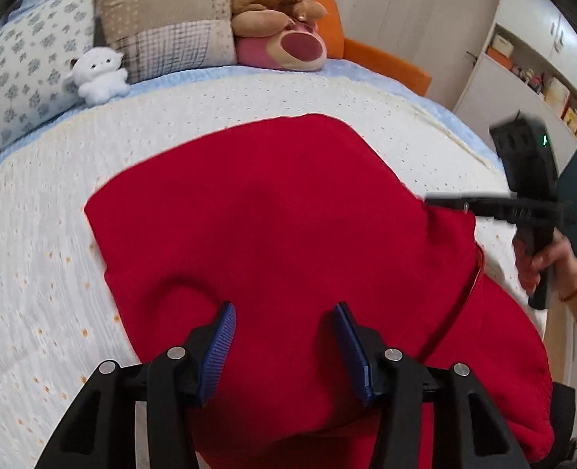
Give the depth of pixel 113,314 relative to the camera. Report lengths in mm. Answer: The depth is 128 mm.
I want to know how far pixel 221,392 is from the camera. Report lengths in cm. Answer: Depth: 9.8 cm.
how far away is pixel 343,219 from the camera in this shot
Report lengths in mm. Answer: I'd say 168 mm.
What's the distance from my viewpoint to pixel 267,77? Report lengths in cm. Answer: About 51.0 cm from the camera.
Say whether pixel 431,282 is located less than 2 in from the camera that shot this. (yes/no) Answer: no
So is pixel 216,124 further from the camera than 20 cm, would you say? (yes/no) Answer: yes
